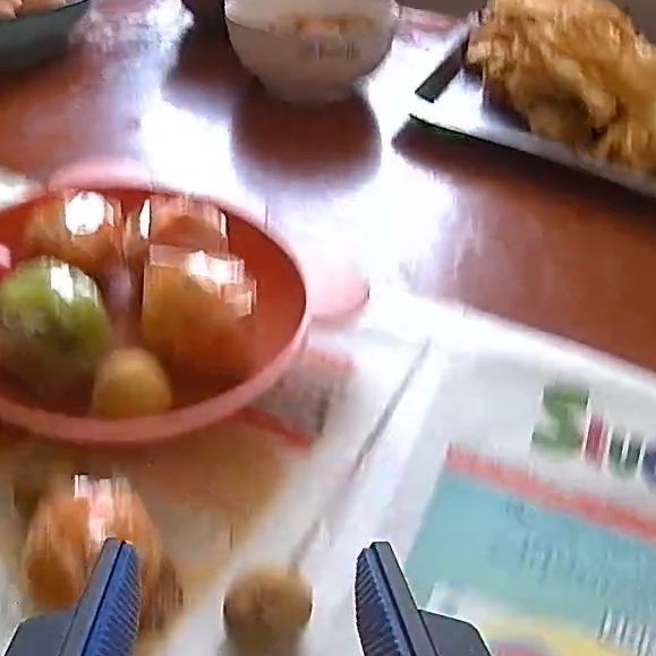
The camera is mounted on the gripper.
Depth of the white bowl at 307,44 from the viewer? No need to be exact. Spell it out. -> Fifteen inches
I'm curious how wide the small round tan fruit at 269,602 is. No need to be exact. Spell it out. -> One inch
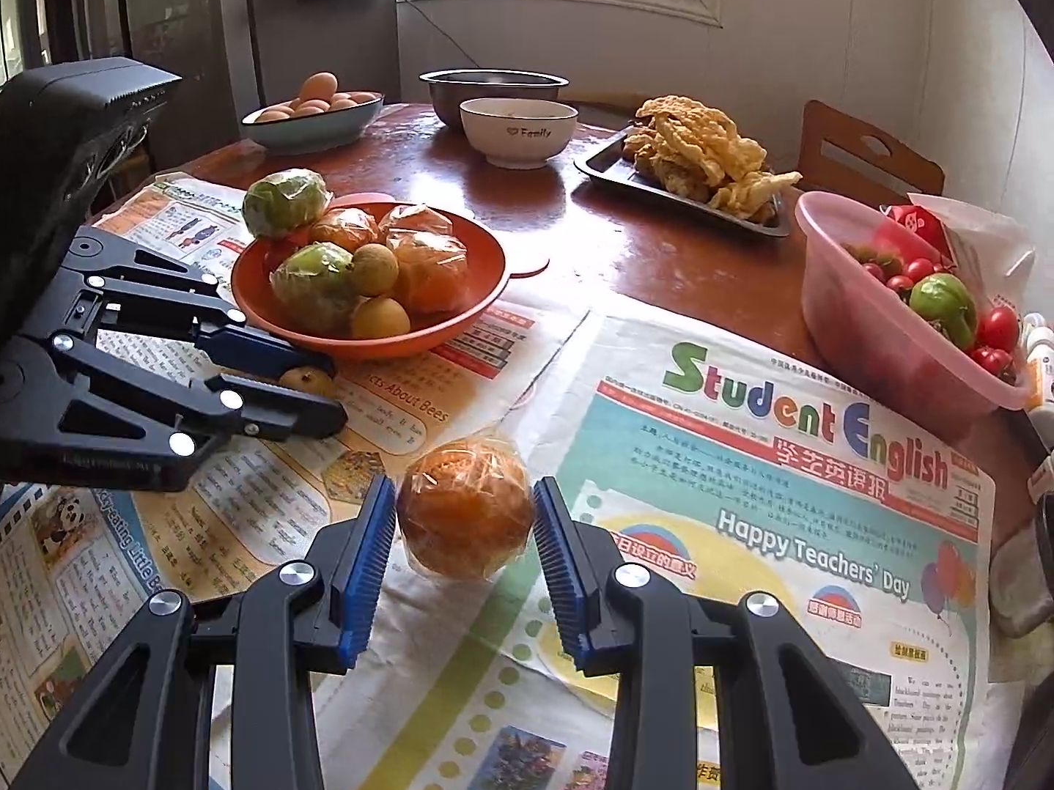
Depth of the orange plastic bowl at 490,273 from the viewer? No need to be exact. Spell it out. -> Eight inches
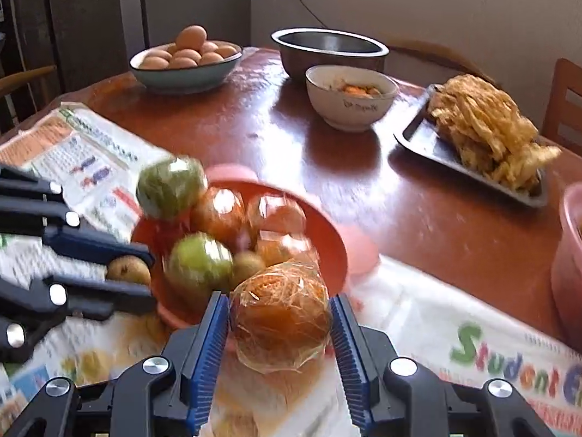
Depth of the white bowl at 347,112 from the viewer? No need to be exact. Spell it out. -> Fourteen inches
